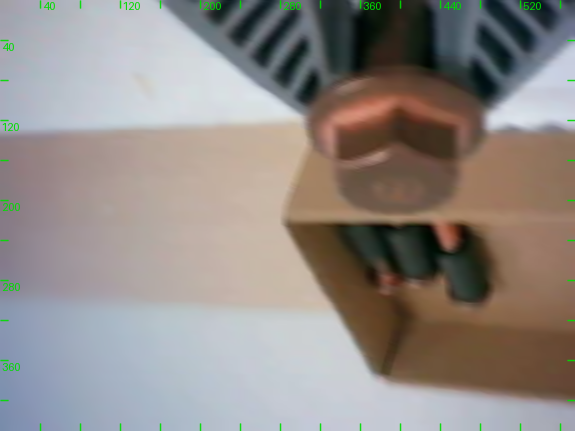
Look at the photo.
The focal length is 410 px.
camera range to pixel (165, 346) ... 409 mm
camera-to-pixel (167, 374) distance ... 418 mm
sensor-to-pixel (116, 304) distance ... 410 mm
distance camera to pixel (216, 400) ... 411 mm
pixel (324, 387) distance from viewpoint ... 370 mm
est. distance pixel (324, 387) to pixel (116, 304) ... 218 mm
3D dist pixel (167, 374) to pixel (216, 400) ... 56 mm
